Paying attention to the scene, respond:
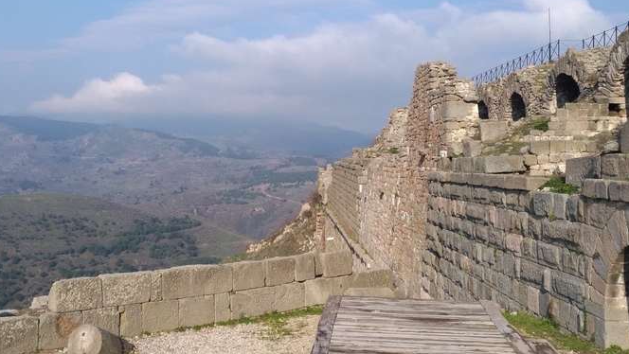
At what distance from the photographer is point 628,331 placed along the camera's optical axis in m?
7.15

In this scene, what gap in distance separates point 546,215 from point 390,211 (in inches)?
348

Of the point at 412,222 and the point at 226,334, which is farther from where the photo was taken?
the point at 412,222

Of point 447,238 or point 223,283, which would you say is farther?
point 447,238

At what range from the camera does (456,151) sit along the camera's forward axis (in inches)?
486

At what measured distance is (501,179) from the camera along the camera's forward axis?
32.3 ft

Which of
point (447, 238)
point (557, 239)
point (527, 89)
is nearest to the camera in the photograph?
point (557, 239)

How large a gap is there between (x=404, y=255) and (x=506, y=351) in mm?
9515

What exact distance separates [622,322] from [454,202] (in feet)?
16.6

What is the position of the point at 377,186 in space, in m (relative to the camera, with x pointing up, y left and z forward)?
(-0.29, -1.89, 19.38)

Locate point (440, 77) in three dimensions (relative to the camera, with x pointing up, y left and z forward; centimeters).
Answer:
(212, -266, 1353)

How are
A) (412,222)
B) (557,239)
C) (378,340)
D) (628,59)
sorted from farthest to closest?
(412,222) > (628,59) > (557,239) > (378,340)

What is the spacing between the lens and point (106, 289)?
9318mm

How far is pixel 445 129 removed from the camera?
506 inches

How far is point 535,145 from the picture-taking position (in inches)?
388

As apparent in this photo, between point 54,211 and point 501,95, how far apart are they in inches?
2685

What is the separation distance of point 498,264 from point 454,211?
2.13m

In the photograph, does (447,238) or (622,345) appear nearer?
(622,345)

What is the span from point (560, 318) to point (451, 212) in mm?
4220

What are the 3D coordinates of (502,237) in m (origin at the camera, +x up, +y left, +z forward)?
(-0.91, -2.85, 9.94)

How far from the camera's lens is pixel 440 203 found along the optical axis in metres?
12.8

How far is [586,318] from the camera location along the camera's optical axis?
24.8ft

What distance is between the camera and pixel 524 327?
8.33 metres
